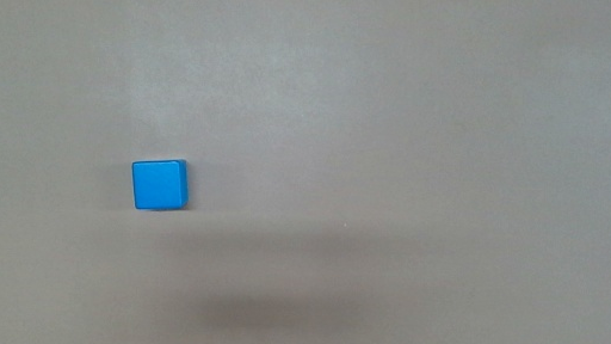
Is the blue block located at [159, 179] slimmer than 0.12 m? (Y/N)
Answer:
Y.
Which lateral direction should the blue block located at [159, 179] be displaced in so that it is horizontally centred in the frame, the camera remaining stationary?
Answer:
right
